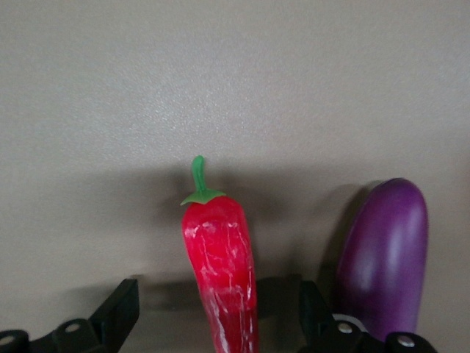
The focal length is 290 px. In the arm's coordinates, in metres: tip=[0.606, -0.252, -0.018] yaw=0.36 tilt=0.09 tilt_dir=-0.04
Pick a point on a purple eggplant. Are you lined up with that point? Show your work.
Purple eggplant: at (382, 261)
Going straight down, the gripper lands at: (219, 287)
Gap right in the image ~ 0.074 m
Gap up in the image ~ 0.029 m
Image right, in the arm's axes = (cos(yaw), sin(yaw)) = (cos(0.36), sin(0.36)) = (0.936, 0.352)
Image up, in the arm's axes = (-sin(yaw), cos(yaw)) = (-0.352, 0.936)
Move = gap right * image right + gap up * image up = 0.074 * (0.936, 0.352) + 0.029 * (-0.352, 0.936) = (0.059, 0.053) m
Target = tip + move = (0.606, -0.252) + (0.059, 0.053) = (0.665, -0.199) m
Length of the move = sqrt(0.059**2 + 0.053**2) = 0.079 m
Lined up (within 0.02 m)? 0.079 >= 0.02, so no
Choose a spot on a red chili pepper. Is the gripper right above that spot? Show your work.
Red chili pepper: at (216, 235)
Going straight down, the gripper lands at: (219, 287)
Gap right in the image ~ 0.000 m
Gap up in the image ~ 0.043 m
Image right, in the arm's axes = (cos(yaw), sin(yaw)) = (cos(0.36), sin(0.36)) = (0.936, 0.352)
Image up, in the arm's axes = (-sin(yaw), cos(yaw)) = (-0.352, 0.936)
Move = gap right * image right + gap up * image up = 0.000 * (0.936, 0.352) + 0.043 * (-0.352, 0.936) = (-0.015, 0.040) m
Target = tip + move = (0.606, -0.252) + (-0.015, 0.040) = (0.591, -0.212) m
Length of the move = sqrt((-0.015)**2 + 0.040**2) = 0.043 m
Lined up (within 0.02 m)? 0.043 >= 0.02, so no
